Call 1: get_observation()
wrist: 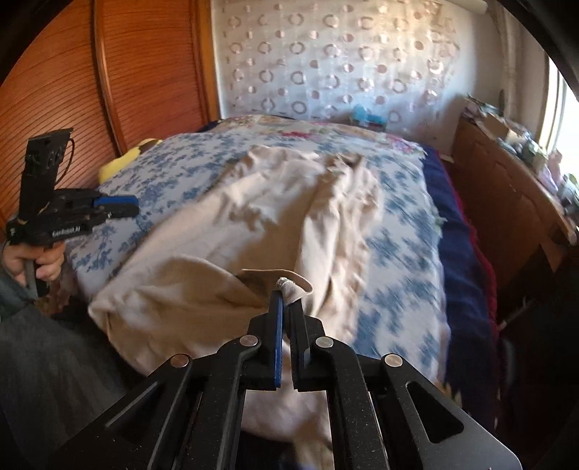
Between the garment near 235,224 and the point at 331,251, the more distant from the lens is the garment near 235,224.
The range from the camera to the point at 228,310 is 6.7 in.
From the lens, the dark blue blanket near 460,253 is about 22.0 in away.
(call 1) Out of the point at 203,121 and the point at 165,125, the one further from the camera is the point at 203,121.
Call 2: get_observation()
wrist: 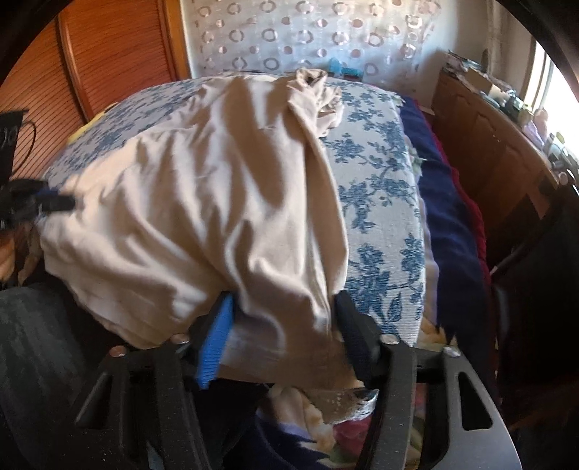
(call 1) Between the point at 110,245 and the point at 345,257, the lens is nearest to the point at 345,257.
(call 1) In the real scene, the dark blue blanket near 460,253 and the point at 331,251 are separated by 25.4 in, point to point.
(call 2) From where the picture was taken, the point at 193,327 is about 3.2 in away.
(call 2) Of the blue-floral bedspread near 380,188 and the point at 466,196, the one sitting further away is the point at 466,196.
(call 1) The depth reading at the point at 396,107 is 62.5 in.
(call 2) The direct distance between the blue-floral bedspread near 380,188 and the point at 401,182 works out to 1.0 in.
